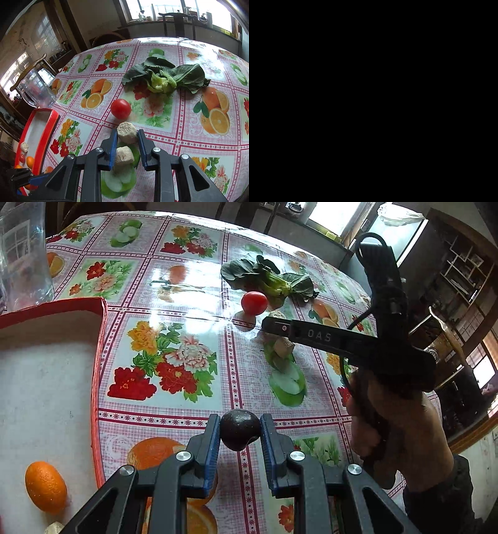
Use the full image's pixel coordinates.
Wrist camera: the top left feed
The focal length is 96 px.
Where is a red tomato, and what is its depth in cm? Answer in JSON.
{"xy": [121, 109], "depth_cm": 13.3}
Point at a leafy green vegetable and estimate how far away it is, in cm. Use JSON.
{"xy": [165, 77], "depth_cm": 14.5}
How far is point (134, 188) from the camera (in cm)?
8.6
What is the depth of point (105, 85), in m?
0.219
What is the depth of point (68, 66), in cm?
32.8
